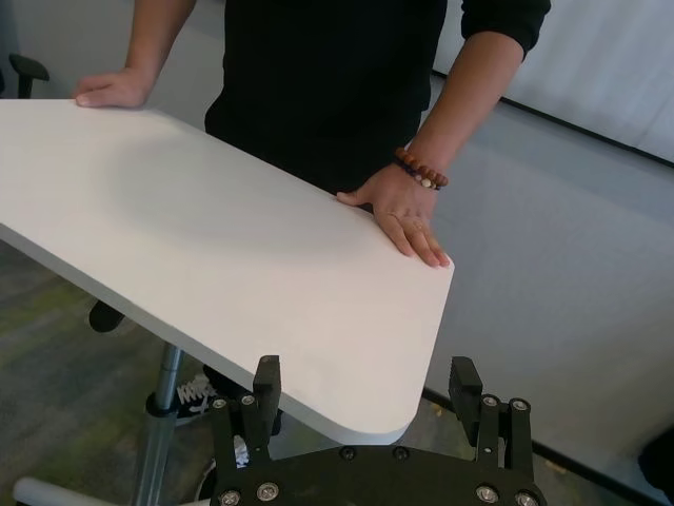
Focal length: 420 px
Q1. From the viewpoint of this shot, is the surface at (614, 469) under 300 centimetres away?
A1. yes

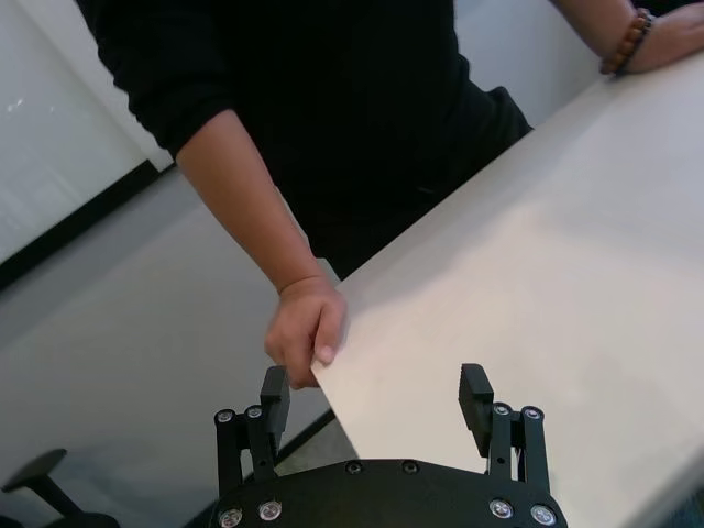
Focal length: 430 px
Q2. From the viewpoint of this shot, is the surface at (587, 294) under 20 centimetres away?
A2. no

